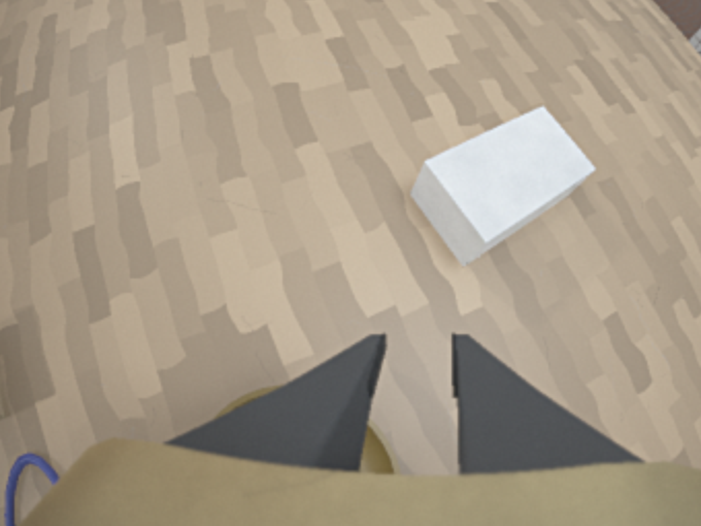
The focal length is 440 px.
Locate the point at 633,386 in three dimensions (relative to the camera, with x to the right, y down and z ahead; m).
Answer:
(0.180, 0.087, 0.240)

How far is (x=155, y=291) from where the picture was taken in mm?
237

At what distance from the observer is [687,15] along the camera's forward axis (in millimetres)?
1677

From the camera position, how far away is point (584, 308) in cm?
25.7

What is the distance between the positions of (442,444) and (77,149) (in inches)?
11.56

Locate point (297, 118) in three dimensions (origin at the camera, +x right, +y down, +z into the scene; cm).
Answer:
(-3.8, -9.5, 28.5)

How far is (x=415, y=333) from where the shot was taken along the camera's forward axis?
24.3cm

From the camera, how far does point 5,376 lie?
0.207m

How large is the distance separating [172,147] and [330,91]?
0.116 m

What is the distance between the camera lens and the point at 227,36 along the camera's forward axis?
0.306 metres

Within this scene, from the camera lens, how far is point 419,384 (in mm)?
233

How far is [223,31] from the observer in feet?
1.007

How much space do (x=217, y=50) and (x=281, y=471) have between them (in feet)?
1.073
